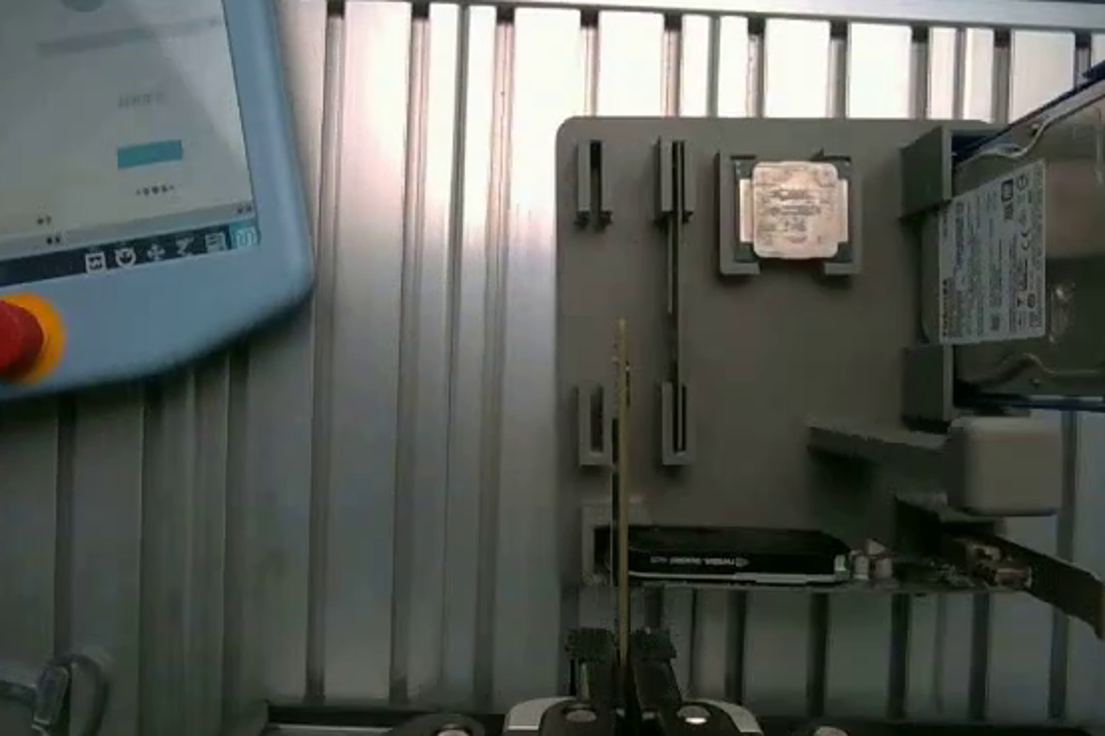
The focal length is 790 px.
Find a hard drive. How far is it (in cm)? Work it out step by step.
Pixel: (1050, 254)
Edges: (1055, 103), (1062, 396)
Apparent size = sqrt((1062 - 1055)**2 + (396 - 103)**2) = 293 px
True size ~ 10.1 cm
Depth = focal length * true size / apparent size = 790 * 10.1 / 293 = 27.2 cm
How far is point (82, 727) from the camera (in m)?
0.357
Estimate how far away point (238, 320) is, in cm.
32.8
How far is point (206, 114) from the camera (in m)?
0.332
